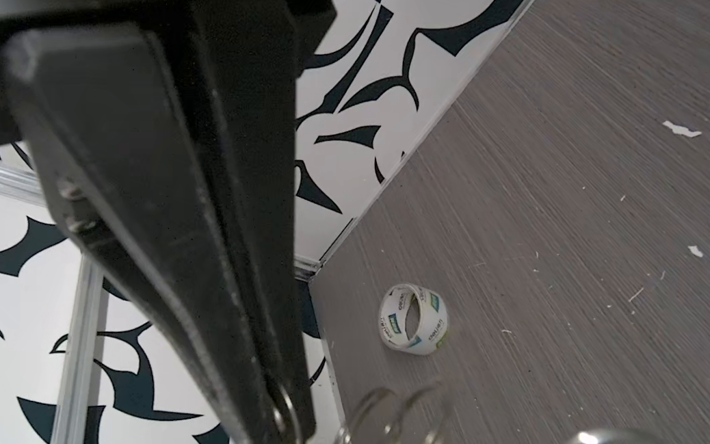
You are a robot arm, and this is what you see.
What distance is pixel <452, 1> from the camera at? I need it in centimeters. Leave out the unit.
70.6
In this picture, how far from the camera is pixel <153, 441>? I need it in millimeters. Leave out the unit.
554
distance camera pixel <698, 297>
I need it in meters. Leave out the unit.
0.425
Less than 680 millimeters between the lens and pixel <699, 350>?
Yep.
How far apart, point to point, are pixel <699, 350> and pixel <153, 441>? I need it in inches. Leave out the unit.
23.2
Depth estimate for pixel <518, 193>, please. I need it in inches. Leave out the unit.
23.5
